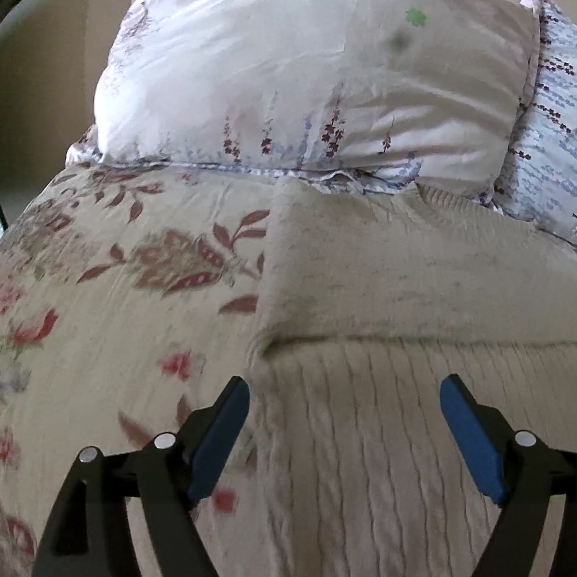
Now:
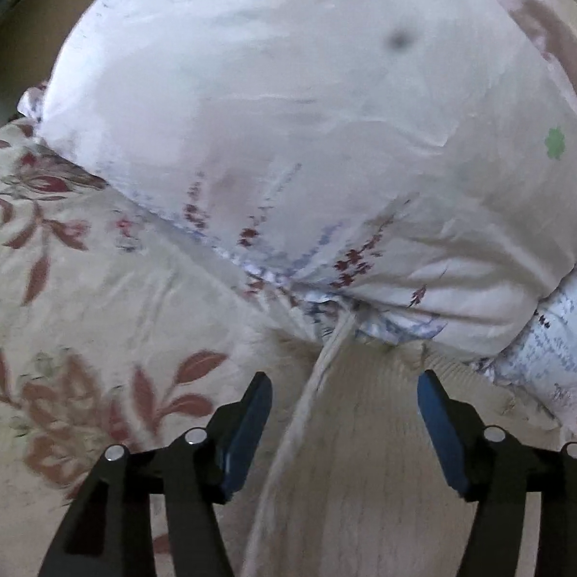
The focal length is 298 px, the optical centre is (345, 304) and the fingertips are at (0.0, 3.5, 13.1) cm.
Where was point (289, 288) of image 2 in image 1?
[306, 176]
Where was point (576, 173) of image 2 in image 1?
[449, 26]
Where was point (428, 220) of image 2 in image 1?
[359, 91]
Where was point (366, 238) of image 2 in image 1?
[330, 114]
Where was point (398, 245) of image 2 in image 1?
[352, 113]
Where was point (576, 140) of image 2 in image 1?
[434, 9]
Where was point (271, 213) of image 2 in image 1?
[273, 123]
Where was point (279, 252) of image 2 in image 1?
[287, 147]
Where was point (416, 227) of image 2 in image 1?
[355, 98]
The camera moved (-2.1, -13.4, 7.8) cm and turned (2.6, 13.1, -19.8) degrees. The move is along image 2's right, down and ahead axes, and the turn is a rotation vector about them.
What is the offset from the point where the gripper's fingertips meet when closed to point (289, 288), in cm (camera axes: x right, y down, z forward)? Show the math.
Match in image 1: (306, 176)
Lens distortion: too large to triangulate
Depth ≈ 22.3 cm
Right of the camera = (x - centre x) × depth / focal length = (289 - 345) × 22.3 / 298 = -4.2 cm
Down from the camera = (y - centre y) × depth / focal length = (288 - 304) × 22.3 / 298 = -1.2 cm
Offset = (right, down, depth) - fingertips = (-4.2, -1.2, 22.3) - (0.0, 3.5, 13.1) = (-4.2, -4.7, 9.2) cm
Would the fingertips close on that exact spot? no
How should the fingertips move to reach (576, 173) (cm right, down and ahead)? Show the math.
Match in image 1: (449, 26)
Lens distortion: too large to triangulate
Depth ≈ 15.6 cm
Right of the camera ≈ 17.3 cm
Down from the camera ≈ -9.8 cm
Offset = (right, down, depth) - fingertips = (17.3, -9.8, 15.6) - (0.0, 3.5, 13.1) = (17.3, -13.3, 2.5) cm
Would the fingertips close on that exact spot? no
